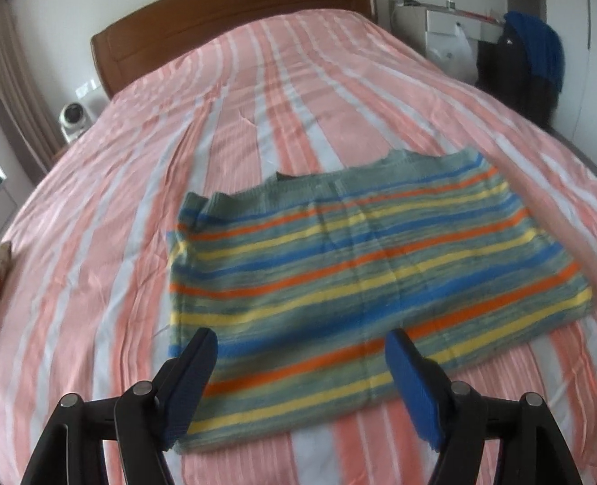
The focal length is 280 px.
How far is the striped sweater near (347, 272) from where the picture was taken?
212mm
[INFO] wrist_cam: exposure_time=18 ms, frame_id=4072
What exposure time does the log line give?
18 ms
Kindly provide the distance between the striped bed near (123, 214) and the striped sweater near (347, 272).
317mm
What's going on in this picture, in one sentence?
A gripper with two dark fingers is held over a bed where a green garment with blue, orange and yellow stripes lies spread out.
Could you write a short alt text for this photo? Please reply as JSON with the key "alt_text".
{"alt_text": "A striped knit garment laid on a bed with pink and white striped bedding, with two black gripper fingers in front"}
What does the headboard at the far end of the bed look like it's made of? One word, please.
Wood
